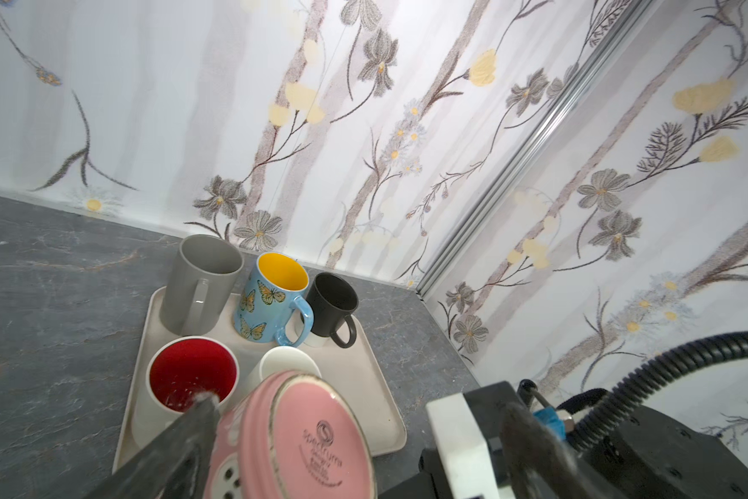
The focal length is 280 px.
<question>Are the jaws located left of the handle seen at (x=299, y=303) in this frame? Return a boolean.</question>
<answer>False</answer>
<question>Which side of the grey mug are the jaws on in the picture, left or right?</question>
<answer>Right.</answer>
